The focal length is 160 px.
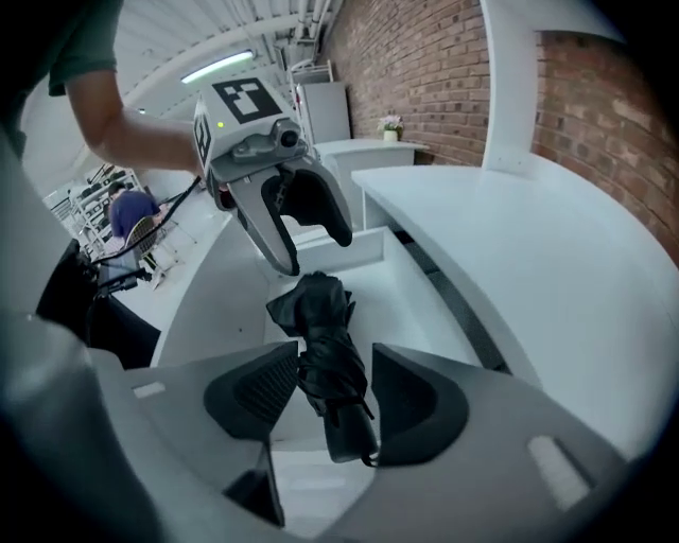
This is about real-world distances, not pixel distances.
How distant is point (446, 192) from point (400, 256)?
0.13m

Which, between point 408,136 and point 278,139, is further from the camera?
point 408,136

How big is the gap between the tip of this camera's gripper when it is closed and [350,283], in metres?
0.22

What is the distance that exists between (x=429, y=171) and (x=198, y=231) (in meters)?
3.07

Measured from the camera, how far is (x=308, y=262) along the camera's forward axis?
330 mm

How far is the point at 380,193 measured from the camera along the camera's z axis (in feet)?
0.65

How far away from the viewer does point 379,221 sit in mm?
345

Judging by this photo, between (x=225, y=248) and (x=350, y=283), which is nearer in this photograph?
(x=225, y=248)

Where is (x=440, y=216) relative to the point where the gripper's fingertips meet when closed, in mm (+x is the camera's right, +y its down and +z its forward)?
(123, -108, 46)

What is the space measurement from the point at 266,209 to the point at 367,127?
1939 millimetres

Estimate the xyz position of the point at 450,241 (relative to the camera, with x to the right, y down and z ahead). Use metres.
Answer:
(0.105, -0.024, 0.126)

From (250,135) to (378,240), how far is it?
0.28 meters

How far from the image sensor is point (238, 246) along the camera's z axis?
0.903 feet

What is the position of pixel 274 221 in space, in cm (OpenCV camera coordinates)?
(-5.0, -3.8, 12.6)

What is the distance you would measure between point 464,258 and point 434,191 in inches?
5.31

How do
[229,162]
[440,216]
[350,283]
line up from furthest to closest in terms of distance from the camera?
[350,283] → [440,216] → [229,162]

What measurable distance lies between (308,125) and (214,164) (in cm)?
226.3

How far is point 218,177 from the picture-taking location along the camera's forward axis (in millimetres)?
113

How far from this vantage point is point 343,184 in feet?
2.67

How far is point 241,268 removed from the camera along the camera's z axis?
0.27 meters

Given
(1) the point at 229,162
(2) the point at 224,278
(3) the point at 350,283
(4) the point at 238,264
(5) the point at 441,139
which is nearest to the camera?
(1) the point at 229,162

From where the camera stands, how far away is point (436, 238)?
131 millimetres

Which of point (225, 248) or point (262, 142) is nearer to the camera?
point (262, 142)

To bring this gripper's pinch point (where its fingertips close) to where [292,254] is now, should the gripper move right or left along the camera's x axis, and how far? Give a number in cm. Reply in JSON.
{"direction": "left", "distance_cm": 2.7}

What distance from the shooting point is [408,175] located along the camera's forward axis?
0.786 ft

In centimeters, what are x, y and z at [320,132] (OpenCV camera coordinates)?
(-16.8, -170.1, 167.1)
